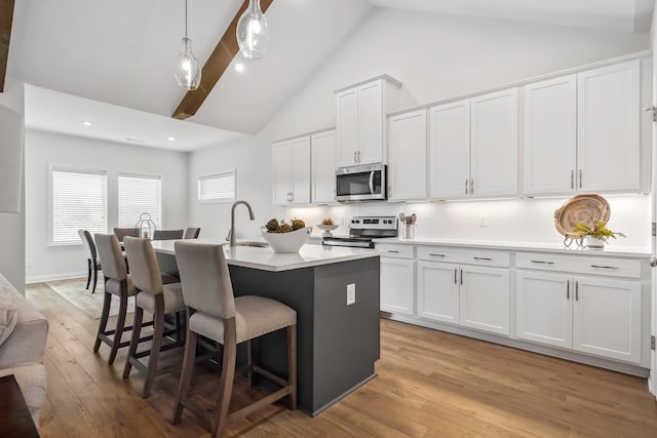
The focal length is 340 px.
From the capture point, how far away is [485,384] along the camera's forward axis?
2.38 metres

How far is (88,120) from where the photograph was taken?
5.47 m

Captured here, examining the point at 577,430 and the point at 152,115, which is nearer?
the point at 577,430

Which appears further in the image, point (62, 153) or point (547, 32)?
point (62, 153)

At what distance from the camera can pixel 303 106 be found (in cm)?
570

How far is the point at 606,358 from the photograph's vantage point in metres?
2.60

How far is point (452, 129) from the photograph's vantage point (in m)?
3.62

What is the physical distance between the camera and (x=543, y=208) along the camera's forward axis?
331 cm

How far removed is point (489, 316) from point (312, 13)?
4.31 meters

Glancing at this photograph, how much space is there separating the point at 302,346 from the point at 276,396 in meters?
0.30

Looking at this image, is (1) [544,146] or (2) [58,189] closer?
(1) [544,146]

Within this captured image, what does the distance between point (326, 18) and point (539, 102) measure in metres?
3.08

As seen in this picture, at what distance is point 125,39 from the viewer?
4062 mm

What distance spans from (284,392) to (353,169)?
2.95 m

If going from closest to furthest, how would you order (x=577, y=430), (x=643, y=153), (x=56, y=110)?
1. (x=577, y=430)
2. (x=643, y=153)
3. (x=56, y=110)

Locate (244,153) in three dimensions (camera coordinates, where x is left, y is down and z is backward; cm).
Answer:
(165, -130, -679)

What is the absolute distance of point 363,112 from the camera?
4262mm

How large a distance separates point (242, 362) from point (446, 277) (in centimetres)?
205

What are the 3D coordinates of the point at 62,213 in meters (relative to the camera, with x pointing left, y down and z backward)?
(4.94, -0.10, -6.39)

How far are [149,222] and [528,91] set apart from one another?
24.3 feet

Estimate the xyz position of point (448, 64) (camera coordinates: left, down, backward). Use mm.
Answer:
(-1403, -1818, -4039)

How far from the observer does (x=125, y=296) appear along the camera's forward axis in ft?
8.66

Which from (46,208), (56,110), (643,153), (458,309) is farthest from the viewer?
(46,208)
